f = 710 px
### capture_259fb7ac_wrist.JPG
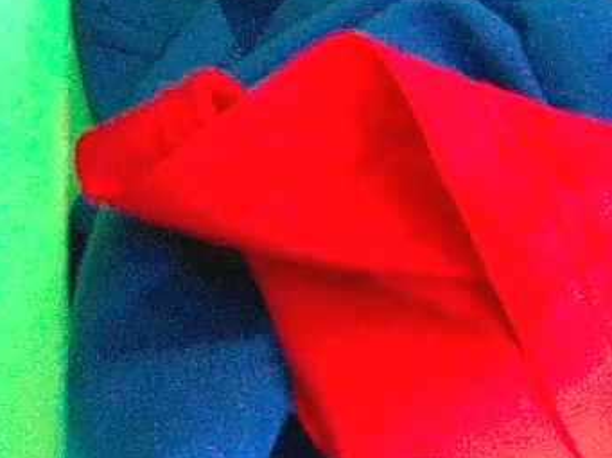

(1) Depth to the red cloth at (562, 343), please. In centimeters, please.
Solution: The camera sees the red cloth at (562, 343) at a depth of 11.7 cm.
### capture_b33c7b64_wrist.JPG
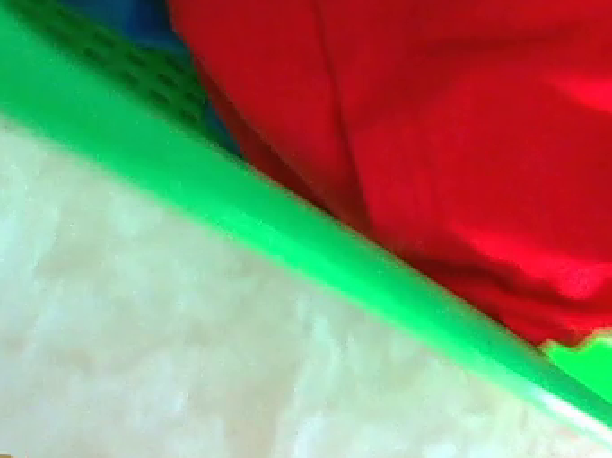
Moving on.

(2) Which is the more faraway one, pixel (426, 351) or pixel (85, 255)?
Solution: Of pixel (426, 351) and pixel (85, 255), the more distant from the viewpoint is pixel (426, 351).
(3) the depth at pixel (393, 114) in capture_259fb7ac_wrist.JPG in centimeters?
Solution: By my estimate, pixel (393, 114) in capture_259fb7ac_wrist.JPG is 12.0 cm from the camera.
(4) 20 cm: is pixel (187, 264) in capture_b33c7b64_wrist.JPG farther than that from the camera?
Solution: yep
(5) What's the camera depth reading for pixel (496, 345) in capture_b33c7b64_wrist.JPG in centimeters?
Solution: Pixel (496, 345) in capture_b33c7b64_wrist.JPG lies at roughly 19.4 cm from the camera.
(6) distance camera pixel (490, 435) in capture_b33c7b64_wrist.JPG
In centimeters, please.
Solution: By my estimate, pixel (490, 435) in capture_b33c7b64_wrist.JPG is 33.9 cm from the camera.
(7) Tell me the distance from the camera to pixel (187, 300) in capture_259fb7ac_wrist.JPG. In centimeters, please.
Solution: Along the camera's viewing axis, pixel (187, 300) in capture_259fb7ac_wrist.JPG is 13.0 cm out.
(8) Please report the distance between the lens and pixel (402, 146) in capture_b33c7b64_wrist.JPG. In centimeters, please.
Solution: The depth of pixel (402, 146) in capture_b33c7b64_wrist.JPG is 18.9 cm.
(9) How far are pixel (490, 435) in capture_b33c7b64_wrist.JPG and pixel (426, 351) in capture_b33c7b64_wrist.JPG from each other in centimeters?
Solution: Between pixel (490, 435) in capture_b33c7b64_wrist.JPG and pixel (426, 351) in capture_b33c7b64_wrist.JPG, the distance is 6.3 cm.
